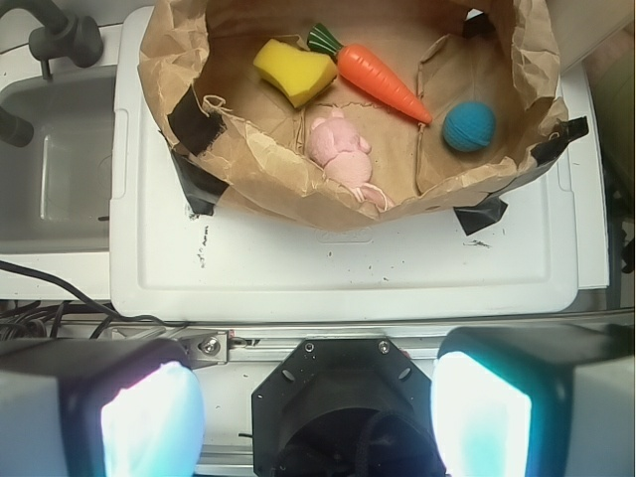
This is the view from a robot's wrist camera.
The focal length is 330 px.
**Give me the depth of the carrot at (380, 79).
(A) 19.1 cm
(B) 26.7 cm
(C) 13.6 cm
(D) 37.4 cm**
B

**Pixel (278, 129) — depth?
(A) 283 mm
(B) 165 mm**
A

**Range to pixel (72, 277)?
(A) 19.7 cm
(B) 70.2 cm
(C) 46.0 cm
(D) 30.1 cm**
D

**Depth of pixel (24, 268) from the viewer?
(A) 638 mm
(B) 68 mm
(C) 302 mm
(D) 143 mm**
C

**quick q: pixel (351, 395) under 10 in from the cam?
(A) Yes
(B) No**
A

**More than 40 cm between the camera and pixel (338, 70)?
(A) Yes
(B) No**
B

